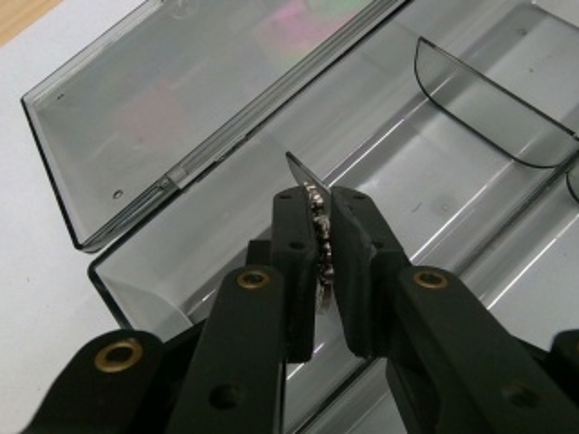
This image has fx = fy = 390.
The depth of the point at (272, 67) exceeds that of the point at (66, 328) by three centimetres.
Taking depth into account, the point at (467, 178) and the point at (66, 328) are fifteen centimetres apart.
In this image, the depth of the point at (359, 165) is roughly fourteen centimetres.
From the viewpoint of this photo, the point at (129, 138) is seventeen centimetres away.
